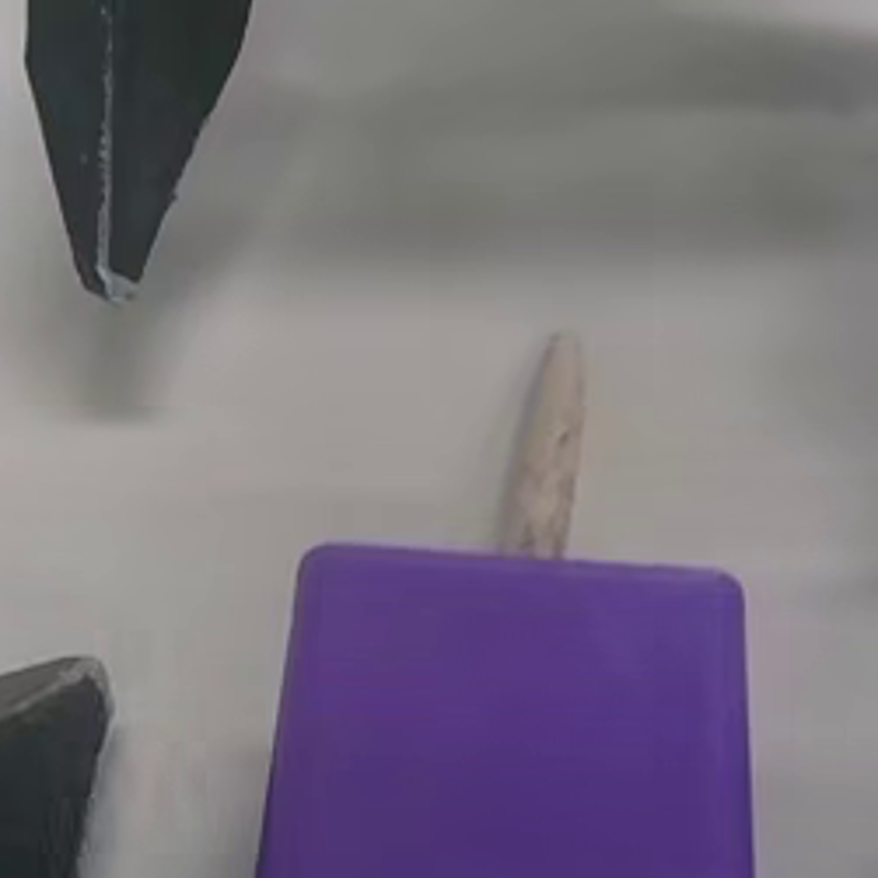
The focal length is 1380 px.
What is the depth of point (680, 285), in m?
0.139
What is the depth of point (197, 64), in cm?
12.2
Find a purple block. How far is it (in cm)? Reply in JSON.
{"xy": [508, 816], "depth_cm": 8.0}
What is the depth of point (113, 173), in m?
0.111
